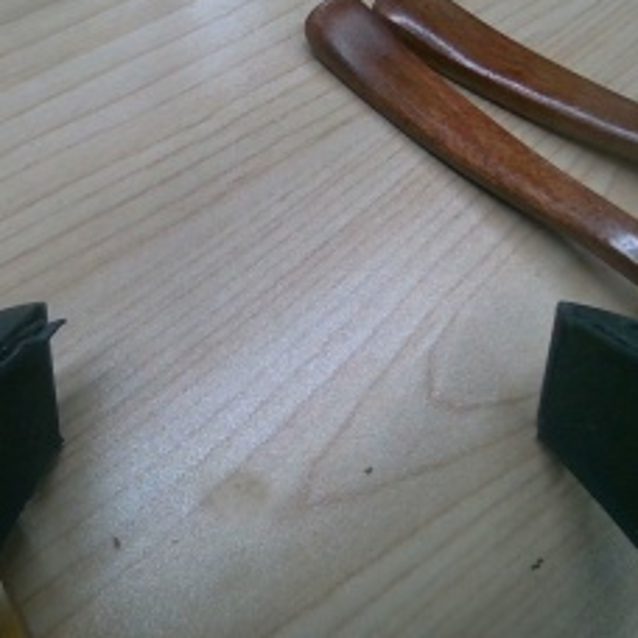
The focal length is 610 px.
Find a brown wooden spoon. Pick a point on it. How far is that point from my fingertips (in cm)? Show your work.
Where the fingertips would meet: pixel (287, 342), depth ≈ 11.4 cm
Brown wooden spoon: pixel (454, 43), depth ≈ 13.5 cm
Forward = object depth - fingertip depth = 13.5 - 11.4 = 2.1 cm
Right of the fingertips ≈ 3.9 cm
Down from the fingertips ≈ -6.5 cm
Total distance = √(forward² + right² + down²) = √(2.1² + 3.9² + (-6.5)²) = 7.9 cm
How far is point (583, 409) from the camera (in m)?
0.077
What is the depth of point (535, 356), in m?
0.108
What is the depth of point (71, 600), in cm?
9.0
